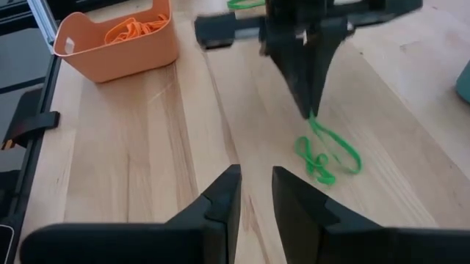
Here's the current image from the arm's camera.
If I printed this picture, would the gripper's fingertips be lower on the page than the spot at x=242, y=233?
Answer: No.
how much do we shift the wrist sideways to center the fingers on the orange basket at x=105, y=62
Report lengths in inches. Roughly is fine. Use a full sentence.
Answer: Relative to the jaws, the side-to-side position of the orange basket at x=105, y=62 is 7 inches left.
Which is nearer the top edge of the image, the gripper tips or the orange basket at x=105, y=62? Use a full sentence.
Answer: The orange basket at x=105, y=62 is nearer the top of the image than the gripper tips.
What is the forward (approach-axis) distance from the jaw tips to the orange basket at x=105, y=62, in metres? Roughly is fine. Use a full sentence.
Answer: The approach-axis offset between the TCP and the orange basket at x=105, y=62 is 0.22 metres.
